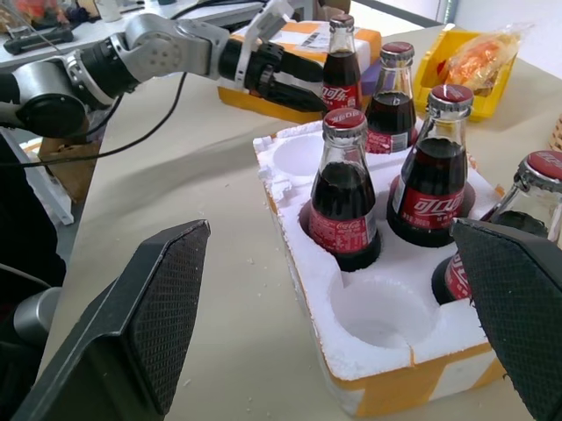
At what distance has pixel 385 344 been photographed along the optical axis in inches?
8.53

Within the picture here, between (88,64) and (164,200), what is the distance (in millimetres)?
182

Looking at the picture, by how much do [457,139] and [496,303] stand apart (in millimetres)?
178

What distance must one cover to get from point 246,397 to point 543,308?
0.263 metres

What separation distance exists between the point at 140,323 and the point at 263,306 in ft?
0.945

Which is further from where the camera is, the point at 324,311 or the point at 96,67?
the point at 96,67

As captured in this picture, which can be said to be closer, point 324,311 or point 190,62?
point 324,311

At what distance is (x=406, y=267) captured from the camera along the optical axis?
0.261 m

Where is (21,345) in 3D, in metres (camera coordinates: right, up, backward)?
(-0.329, -0.174, -0.440)

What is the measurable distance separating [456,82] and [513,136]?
114mm

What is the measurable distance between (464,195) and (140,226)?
0.361 meters

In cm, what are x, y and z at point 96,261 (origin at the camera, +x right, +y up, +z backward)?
(-21.2, -6.1, -40.3)

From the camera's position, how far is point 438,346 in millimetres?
187

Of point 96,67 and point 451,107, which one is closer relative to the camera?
point 451,107

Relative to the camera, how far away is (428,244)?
267 millimetres

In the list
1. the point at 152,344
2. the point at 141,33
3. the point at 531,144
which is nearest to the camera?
the point at 152,344

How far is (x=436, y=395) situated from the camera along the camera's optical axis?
0.238m

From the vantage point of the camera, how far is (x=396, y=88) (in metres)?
0.308

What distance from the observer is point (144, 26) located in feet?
1.221

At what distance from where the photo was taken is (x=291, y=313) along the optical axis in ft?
1.081

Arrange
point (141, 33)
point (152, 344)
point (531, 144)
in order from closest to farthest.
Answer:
point (152, 344) < point (141, 33) < point (531, 144)

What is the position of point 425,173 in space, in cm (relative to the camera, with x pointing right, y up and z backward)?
(10.4, 2.6, -24.3)

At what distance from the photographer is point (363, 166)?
0.752ft
